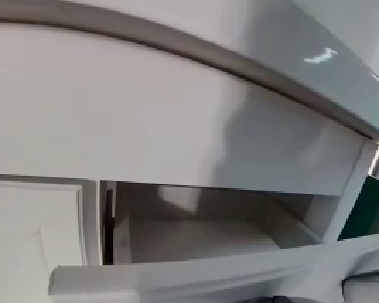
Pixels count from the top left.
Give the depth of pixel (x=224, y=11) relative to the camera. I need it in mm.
about 104 mm
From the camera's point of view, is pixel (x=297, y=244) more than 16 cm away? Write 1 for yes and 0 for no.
1
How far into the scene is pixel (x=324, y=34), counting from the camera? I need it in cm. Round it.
about 12 cm
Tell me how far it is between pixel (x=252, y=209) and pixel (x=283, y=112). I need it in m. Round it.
about 0.24 m
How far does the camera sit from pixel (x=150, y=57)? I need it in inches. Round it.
about 5 in
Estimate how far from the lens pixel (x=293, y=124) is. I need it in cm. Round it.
about 18 cm
